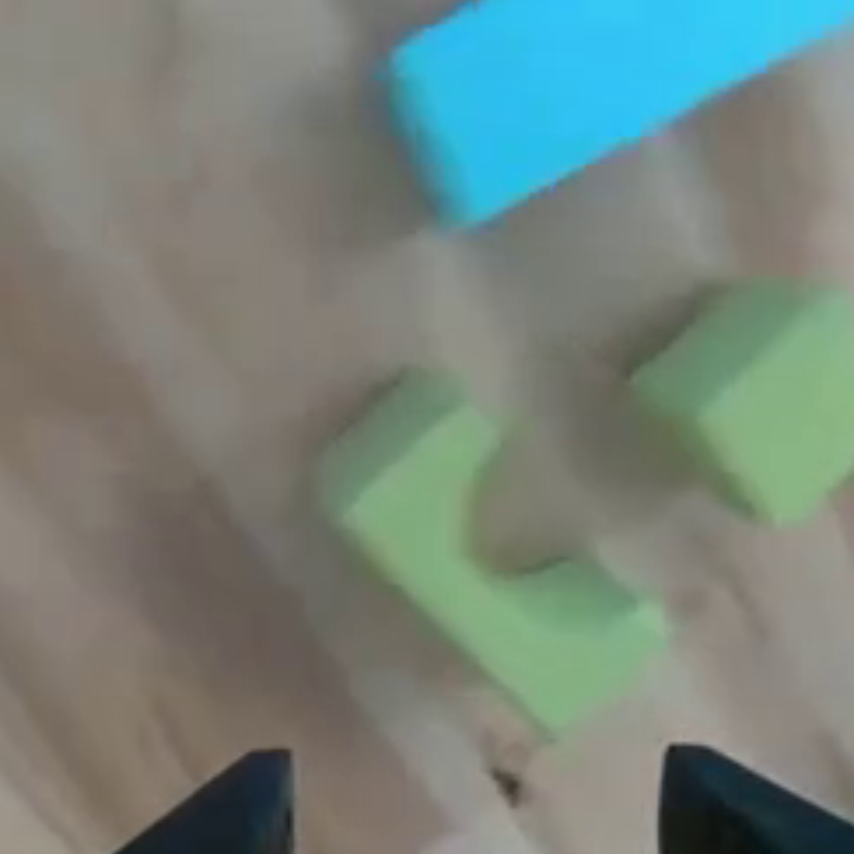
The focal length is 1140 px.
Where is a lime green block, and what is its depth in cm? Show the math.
Pixel: (558, 631)
Opposite edges: (364, 420), (615, 693)
Apparent span = sqrt((615 - 364)**2 + (693 - 420)**2) = 371 px
True span ~ 6.7 cm
Depth = focal length * true span / apparent span = 1140 * 6.7 / 371 = 20.6 cm
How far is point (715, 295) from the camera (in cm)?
21.5
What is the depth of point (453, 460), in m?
0.183
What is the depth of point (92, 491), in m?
0.203
